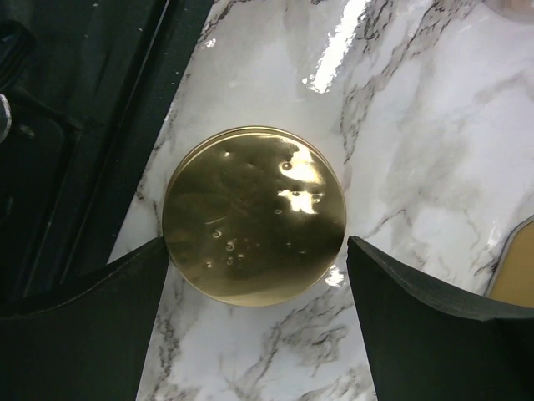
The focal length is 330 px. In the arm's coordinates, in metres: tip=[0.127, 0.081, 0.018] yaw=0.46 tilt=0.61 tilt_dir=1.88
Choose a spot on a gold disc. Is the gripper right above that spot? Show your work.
Gold disc: at (254, 215)
Spot straight below the gripper: (255, 245)
Offset right in the picture ≈ -0.001 m
Offset up in the picture ≈ 0.016 m
Picture right, in the arm's axes = (cos(yaw), sin(yaw)) = (cos(0.46), sin(0.46)) = (0.896, 0.444)
Picture up, in the arm's axes = (-sin(yaw), cos(yaw)) = (-0.444, 0.896)
Move = offset right · picture right + offset up · picture up = -0.001 · (0.896, 0.444) + 0.016 · (-0.444, 0.896) = (-0.008, 0.014) m
New position = tip + move = (0.127, 0.081) + (-0.008, 0.014) = (0.119, 0.095) m
Distance to move = √((-0.008)² + 0.014²) = 0.016 m
Lined up (within 0.02 m)? 0.016 < 0.02, so yes
